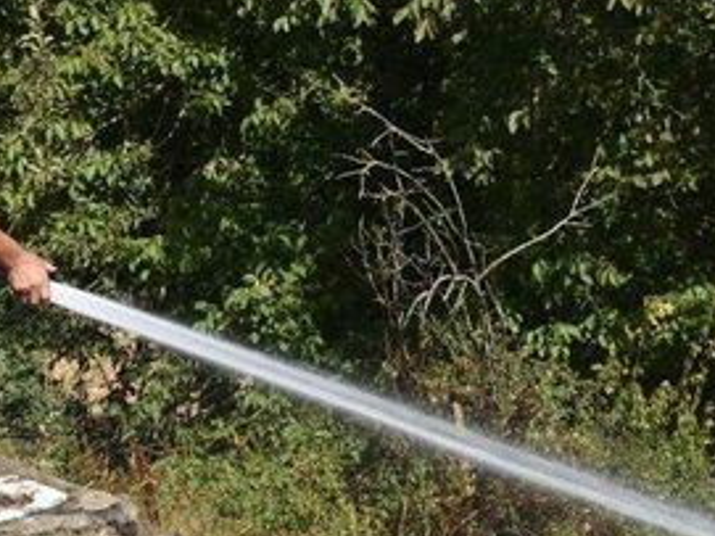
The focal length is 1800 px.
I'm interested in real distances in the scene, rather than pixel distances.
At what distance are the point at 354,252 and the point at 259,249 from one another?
20.1 inches

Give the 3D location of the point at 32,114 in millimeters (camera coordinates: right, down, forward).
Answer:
(-1669, -786, 9262)

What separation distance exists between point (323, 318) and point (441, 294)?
7.24 ft

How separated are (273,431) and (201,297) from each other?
1150 millimetres

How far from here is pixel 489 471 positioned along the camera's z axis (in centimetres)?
560

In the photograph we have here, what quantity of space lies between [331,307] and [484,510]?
146 inches

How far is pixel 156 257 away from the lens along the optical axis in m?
9.34

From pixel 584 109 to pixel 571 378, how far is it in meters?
1.94

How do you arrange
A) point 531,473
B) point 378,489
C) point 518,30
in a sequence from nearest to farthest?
point 531,473
point 378,489
point 518,30

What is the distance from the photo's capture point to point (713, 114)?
8.08 metres

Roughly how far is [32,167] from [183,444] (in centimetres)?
162

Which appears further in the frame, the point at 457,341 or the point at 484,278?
the point at 484,278

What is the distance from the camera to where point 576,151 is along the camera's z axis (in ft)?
27.8

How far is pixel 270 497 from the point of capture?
25.0ft

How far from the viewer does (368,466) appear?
24.4 ft

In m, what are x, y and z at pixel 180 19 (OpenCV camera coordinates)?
(-0.93, -1.30, 9.47)

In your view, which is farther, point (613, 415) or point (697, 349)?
point (697, 349)

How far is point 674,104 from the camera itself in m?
8.02

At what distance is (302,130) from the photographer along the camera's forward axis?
9163mm

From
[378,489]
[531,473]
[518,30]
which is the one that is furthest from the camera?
[518,30]

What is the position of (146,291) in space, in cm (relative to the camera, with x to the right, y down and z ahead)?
(-114, 13, 967)

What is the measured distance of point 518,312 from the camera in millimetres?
8625

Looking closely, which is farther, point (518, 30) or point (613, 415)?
point (518, 30)
